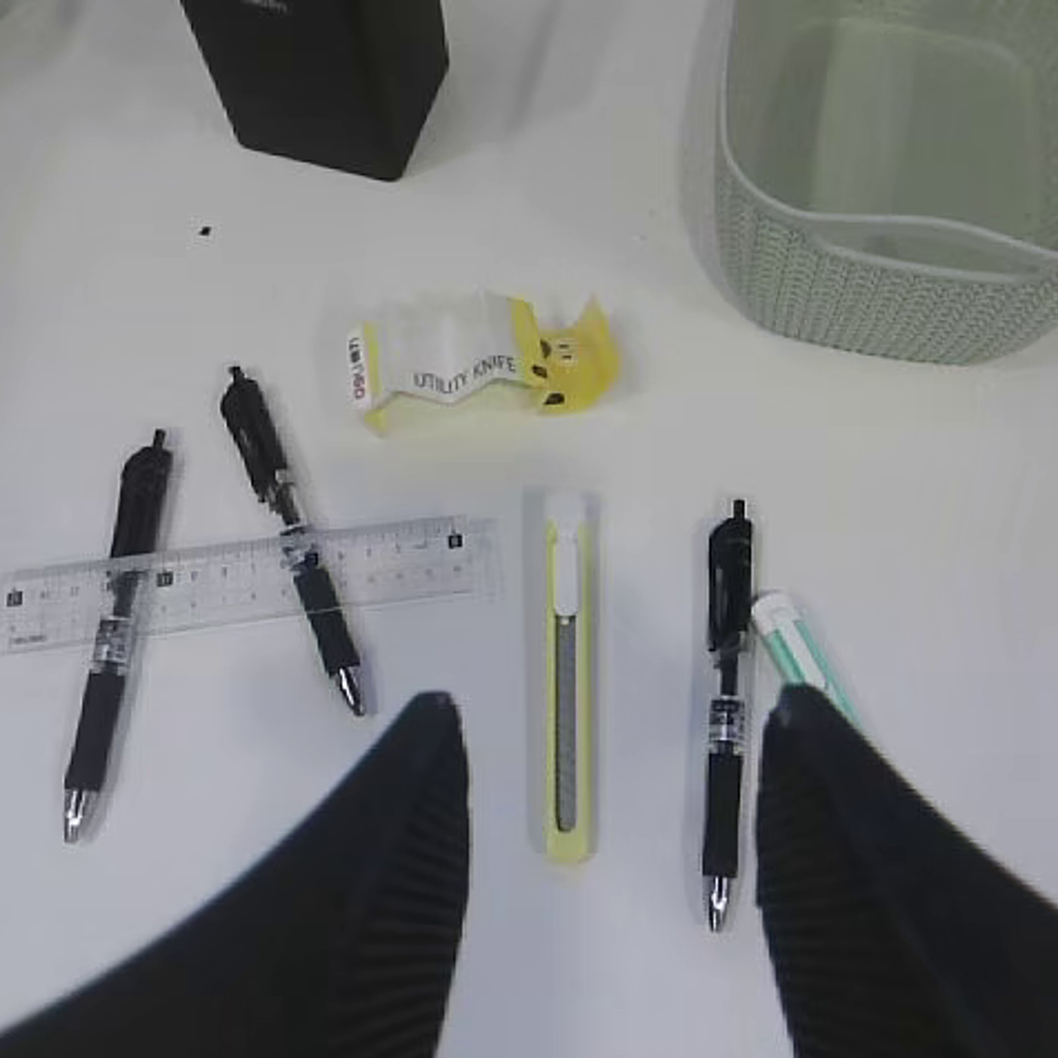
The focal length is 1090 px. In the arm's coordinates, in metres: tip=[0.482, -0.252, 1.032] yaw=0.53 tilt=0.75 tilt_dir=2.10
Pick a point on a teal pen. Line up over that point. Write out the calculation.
Teal pen: pixel (787, 643)
Where the gripper would land: (587, 815)
Offset right in the picture ≈ 0.068 m
Offset up in the picture ≈ 0.055 m
Picture right, in the arm's axes = (cos(yaw), sin(yaw)) = (cos(0.53), sin(0.53)) = (0.863, 0.506)
Picture up, in the arm's axes = (-sin(yaw), cos(yaw)) = (-0.506, 0.863)
Move = offset right × picture right + offset up × picture up = 0.068 × (0.863, 0.506) + 0.055 × (-0.506, 0.863) = (0.031, 0.082) m
New position = tip + move = (0.482, -0.252) + (0.031, 0.082) = (0.513, -0.170) m
Distance to move = √(0.031² + 0.082²) = 0.088 m
Lined up before the move (within 0.02 m)? 0.088 ≥ 0.02, so no
